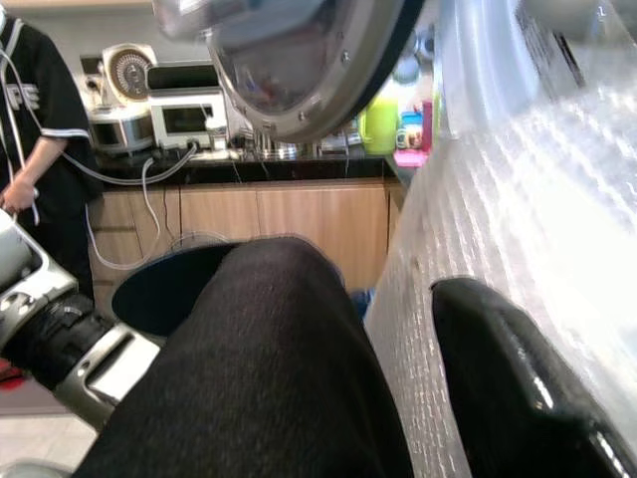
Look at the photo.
point [630, 139] z distance from camera ... 10.5 centimetres
camera range to point [526, 206] ... 12.9 centimetres
point [121, 412] to point [526, 206] straight line ... 12.4 centimetres
point [630, 139] to point [3, 191] straight line ... 137.5 centimetres
measured depth of point [260, 124] ... 46.8 centimetres
sensor-to-point [504, 358] distance ... 6.6 centimetres
